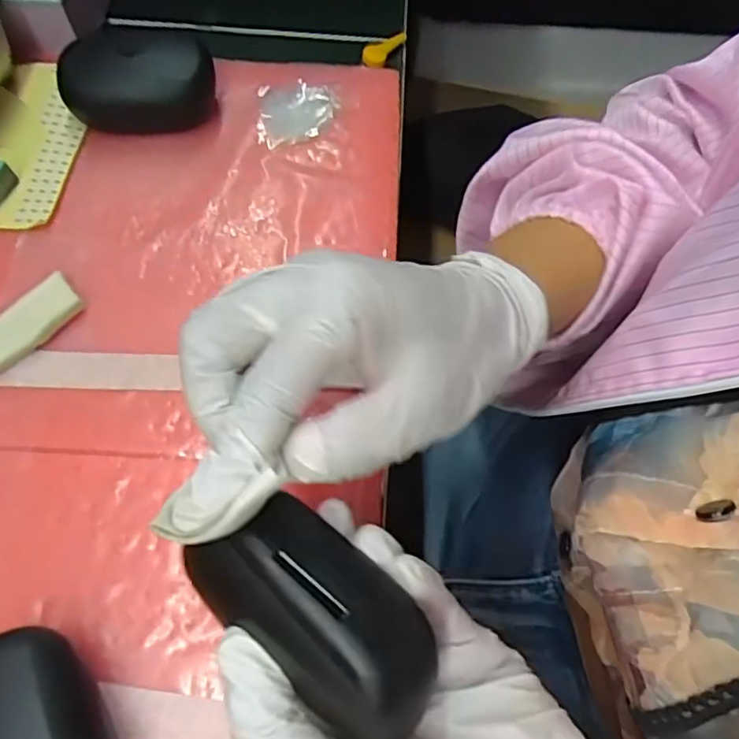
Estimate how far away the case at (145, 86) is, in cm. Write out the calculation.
Opposite edges: (57, 80), (215, 80)
Real size ≈ 9.2 cm
Size in pixels = 215 − 57 = 158 px
Focal length ≈ 590 px
Depth = focal length × real size ÷ size in pixels = 590 × 9.2 ÷ 158 = 34.4 cm
